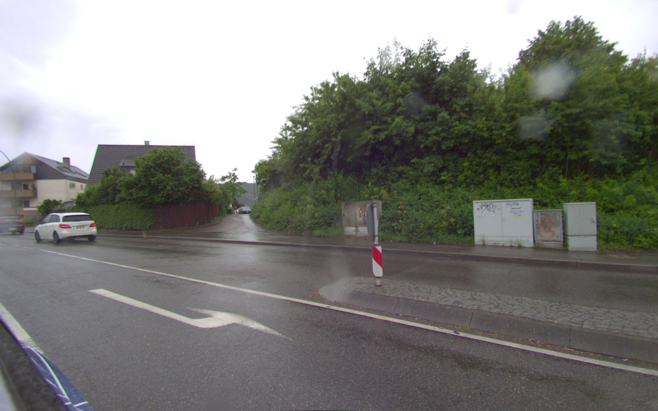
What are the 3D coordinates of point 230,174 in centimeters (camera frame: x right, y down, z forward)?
(-1290, -397, 4697)

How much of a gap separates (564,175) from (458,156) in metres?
4.10

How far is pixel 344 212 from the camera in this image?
15763 millimetres

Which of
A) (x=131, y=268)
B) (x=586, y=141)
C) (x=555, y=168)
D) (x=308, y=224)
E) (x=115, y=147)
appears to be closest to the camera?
(x=131, y=268)

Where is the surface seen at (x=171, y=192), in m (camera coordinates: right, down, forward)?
(-9.65, -0.70, 21.70)

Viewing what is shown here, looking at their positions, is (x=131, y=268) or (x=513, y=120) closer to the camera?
(x=131, y=268)

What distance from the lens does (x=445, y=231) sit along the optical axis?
12954 millimetres

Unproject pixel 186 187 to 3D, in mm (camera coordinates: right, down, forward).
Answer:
(-8926, -1067, 22281)

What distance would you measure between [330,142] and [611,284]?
12.7m

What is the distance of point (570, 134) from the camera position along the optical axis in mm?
13318

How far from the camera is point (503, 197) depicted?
547 inches

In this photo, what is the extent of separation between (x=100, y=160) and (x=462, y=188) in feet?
125

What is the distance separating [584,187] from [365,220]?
335 inches

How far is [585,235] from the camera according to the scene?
1042cm

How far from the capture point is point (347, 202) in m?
15.7

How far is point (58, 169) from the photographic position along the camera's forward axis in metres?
58.9

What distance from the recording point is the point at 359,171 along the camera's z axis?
61.5ft

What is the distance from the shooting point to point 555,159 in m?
13.8

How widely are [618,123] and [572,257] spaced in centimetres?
574

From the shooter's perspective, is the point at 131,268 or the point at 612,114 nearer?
the point at 131,268

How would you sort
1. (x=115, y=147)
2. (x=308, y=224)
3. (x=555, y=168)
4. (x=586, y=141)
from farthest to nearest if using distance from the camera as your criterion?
(x=115, y=147) > (x=308, y=224) > (x=555, y=168) > (x=586, y=141)

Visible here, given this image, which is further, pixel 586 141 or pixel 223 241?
pixel 223 241

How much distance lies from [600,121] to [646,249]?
4.83m
